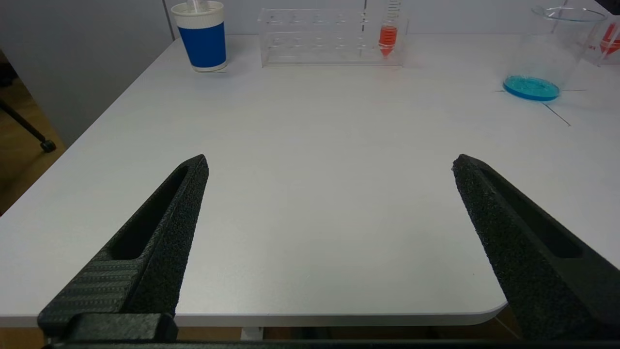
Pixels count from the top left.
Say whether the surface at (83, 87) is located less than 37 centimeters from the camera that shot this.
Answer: No.
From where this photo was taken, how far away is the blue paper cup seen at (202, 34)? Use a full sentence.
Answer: The camera sees the blue paper cup seen at (202, 34) at a depth of 47.1 centimeters.
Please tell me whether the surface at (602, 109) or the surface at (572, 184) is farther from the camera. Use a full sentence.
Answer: Measured from the camera, the farther of the surface at (602, 109) and the surface at (572, 184) is the surface at (602, 109).
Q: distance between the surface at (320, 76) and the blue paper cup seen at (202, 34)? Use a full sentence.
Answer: A string stretched from the surface at (320, 76) to the blue paper cup seen at (202, 34) would measure 19.1 centimeters.
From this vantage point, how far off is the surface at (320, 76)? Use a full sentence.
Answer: The camera's distance to the surface at (320, 76) comes out to 49.8 centimeters.
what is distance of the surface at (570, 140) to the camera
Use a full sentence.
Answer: Looking through the camera, the surface at (570, 140) is about 35.8 centimeters away.
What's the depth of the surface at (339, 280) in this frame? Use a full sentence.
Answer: Relative to the camera, the surface at (339, 280) sits at a depth of 22.9 centimeters.
